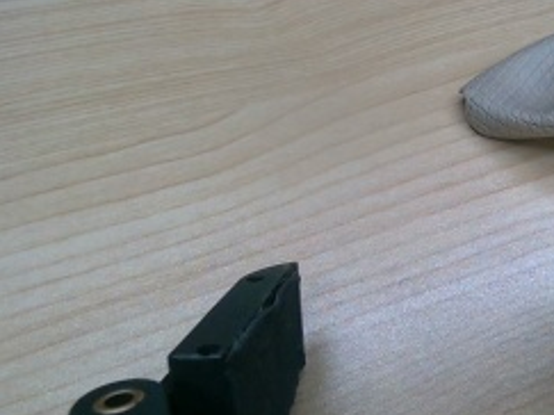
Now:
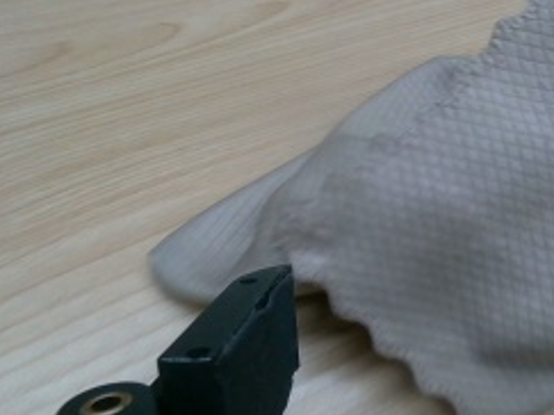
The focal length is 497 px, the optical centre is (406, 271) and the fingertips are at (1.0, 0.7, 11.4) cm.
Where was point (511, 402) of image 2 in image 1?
out of view
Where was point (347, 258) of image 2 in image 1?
out of view
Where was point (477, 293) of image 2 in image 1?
out of view
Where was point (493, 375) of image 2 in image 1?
out of view
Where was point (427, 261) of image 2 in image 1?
out of view
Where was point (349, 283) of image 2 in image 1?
out of view
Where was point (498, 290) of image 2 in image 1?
out of view
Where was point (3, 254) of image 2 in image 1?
[324, 85]
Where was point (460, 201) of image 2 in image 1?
out of view
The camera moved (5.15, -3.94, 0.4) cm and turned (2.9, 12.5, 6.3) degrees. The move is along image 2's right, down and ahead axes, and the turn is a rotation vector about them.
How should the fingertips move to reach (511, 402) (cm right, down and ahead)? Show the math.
Match in image 1: out of view, so can't triangulate
Depth by eye ≈ 12.7 cm
Right of the camera = (x − centre x) × depth ÷ focal length = (511 − 406) × 12.7 ÷ 497 = 2.7 cm
Down from the camera = (y − centre y) × depth ÷ focal length = (402 − 271) × 12.7 ÷ 497 = 3.3 cm
Offset = (right, down, depth) − fingertips = (2.7, 3.3, 12.7) − (1.0, 0.7, 11.4) = (1.7, 2.6, 1.3) cm
Between the fingers? no
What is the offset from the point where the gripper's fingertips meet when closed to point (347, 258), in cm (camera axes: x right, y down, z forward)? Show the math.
Match in image 1: out of view, so can't triangulate
Depth by eye ≈ 12.3 cm
Right of the camera = (x − centre x) × depth ÷ focal length = (347 − 406) × 12.3 ÷ 497 = -1.5 cm
Down from the camera = (y − centre y) × depth ÷ focal length = (258 − 271) × 12.3 ÷ 497 = -0.3 cm
Offset = (right, down, depth) − fingertips = (-1.5, -0.3, 12.3) − (1.0, 0.7, 11.4) = (-2.5, -1.0, 0.9) cm
Between the fingers? maybe
